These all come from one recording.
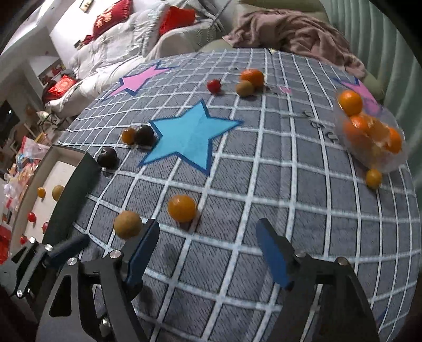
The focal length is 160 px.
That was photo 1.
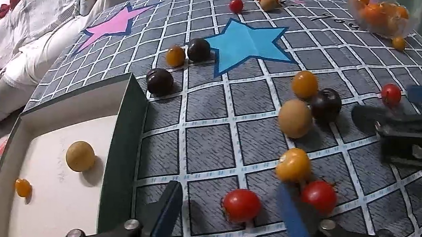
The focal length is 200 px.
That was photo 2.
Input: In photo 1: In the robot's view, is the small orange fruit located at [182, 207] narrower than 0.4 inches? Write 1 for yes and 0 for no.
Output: 0
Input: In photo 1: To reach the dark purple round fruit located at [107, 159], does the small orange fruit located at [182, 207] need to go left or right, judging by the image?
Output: left
